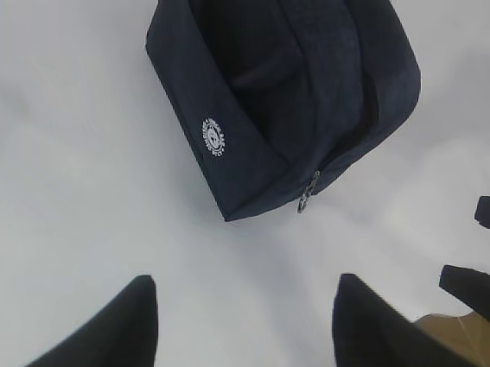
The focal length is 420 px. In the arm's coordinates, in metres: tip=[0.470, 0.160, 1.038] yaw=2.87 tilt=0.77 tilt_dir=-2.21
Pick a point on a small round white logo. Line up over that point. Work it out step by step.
Small round white logo: at (213, 134)
Going straight down, the gripper lands at: (138, 329)
Error right in the image ~ 0.043 m
Error up in the image ~ 0.160 m
Image right, in the arm's axes = (cos(yaw), sin(yaw)) = (cos(2.87), sin(2.87)) = (-0.963, 0.268)
Image up, in the arm's axes = (-sin(yaw), cos(yaw)) = (-0.268, -0.963)
Move = error right * image right + error up * image up = 0.043 * (-0.963, 0.268) + 0.160 * (-0.268, -0.963) = (-0.084, -0.143) m
New position = tip + move = (0.470, 0.160) + (-0.084, -0.143) = (0.386, 0.017) m
Distance to move = sqrt((-0.084)**2 + (-0.143)**2) = 0.166 m
Lined up to begin with (within 0.02 m)? 0.166 >= 0.02, so no
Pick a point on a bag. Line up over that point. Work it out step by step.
Bag: at (285, 90)
Going straight down, the gripper lands at: (138, 329)
Error right in the image ~ 0.067 m
Error up in the image ~ 0.151 m
Image right, in the arm's axes = (cos(yaw), sin(yaw)) = (cos(2.87), sin(2.87)) = (-0.963, 0.268)
Image up, in the arm's axes = (-sin(yaw), cos(yaw)) = (-0.268, -0.963)
Move = error right * image right + error up * image up = 0.067 * (-0.963, 0.268) + 0.151 * (-0.268, -0.963) = (-0.105, -0.127) m
New position = tip + move = (0.470, 0.160) + (-0.105, -0.127) = (0.365, 0.033) m
Distance to move = sqrt((-0.105)**2 + (-0.127)**2) = 0.165 m
Lined up to begin with (within 0.02 m)? 0.165 >= 0.02, so no
